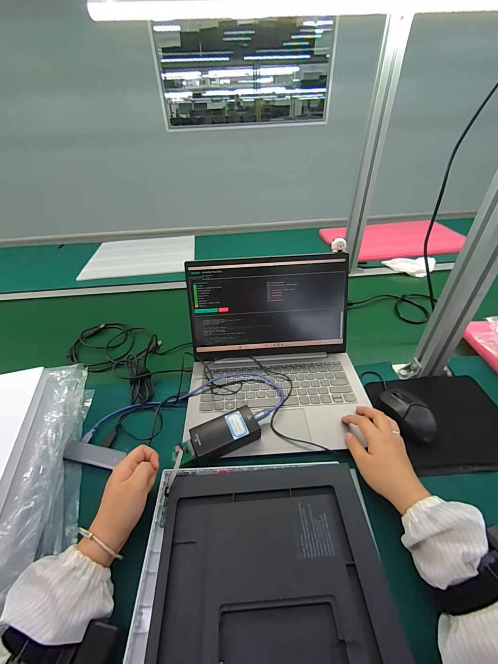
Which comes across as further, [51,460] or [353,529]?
[51,460]

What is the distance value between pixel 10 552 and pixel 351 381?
1.766ft

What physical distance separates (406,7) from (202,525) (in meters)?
0.965

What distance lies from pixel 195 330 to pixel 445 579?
0.503 meters

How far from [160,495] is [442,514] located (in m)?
0.346

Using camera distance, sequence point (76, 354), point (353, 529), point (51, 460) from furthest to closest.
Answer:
1. point (76, 354)
2. point (51, 460)
3. point (353, 529)

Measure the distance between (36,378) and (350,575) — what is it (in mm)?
531

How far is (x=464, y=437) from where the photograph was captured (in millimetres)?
470

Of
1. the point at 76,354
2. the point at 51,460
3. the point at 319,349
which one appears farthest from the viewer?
the point at 76,354

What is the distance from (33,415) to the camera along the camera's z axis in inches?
17.26

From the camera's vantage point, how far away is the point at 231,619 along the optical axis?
29.0 centimetres

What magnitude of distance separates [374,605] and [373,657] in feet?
0.121

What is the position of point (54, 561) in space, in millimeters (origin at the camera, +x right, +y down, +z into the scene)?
(-212, 250, 312)

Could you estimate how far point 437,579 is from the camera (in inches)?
11.68

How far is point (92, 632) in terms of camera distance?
287mm

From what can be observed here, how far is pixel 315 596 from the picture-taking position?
0.981 feet

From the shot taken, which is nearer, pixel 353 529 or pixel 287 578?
pixel 287 578

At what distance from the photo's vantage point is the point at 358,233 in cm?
84.6

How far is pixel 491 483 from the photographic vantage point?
423mm

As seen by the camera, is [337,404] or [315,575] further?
[337,404]

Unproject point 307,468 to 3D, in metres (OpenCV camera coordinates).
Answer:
(0.084, 0.194, 0.408)

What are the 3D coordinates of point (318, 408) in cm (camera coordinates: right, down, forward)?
(12.2, 13.4, 50.5)

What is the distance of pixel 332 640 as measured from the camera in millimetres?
275
